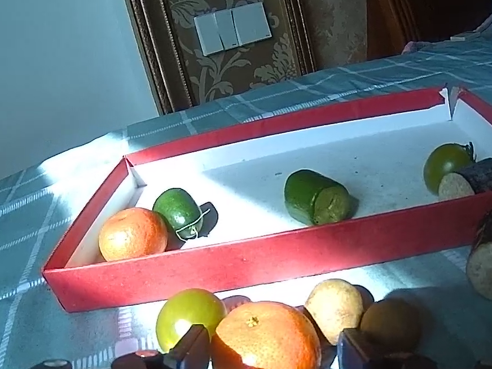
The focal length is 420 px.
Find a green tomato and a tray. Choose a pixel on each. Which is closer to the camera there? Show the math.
Green tomato: at (190, 308), depth ≈ 17.8 cm
Tray: at (372, 145), depth ≈ 35.2 cm
Comparison: 17.8 < 35.2
Answer: green tomato
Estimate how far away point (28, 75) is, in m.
0.706
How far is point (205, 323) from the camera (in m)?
0.173
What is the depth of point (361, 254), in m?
0.218
